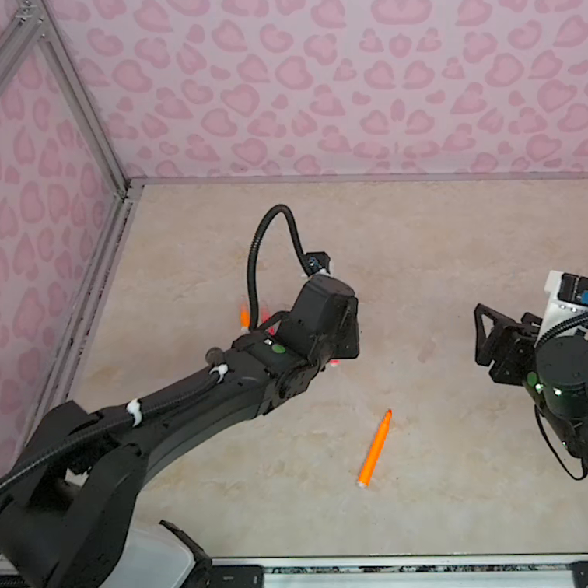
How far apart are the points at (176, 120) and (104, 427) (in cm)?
79.6
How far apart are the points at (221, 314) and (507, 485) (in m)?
0.544
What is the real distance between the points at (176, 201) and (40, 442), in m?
0.798
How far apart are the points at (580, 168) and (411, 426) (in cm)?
69.1
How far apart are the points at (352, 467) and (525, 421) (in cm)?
27.7
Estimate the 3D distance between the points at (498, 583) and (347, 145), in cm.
80.7
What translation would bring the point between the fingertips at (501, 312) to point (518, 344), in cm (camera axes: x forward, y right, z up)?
-10.8, -0.6, -2.0
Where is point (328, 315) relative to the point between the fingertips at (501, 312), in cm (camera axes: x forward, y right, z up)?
-5.7, -21.5, 0.5
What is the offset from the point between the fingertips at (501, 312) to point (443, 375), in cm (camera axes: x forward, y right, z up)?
21.3, -4.5, -13.4
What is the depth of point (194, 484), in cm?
84.4
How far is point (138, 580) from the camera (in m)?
0.575
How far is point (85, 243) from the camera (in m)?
1.154
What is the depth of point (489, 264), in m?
1.089
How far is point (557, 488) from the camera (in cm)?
83.8
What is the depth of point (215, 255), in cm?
111.4
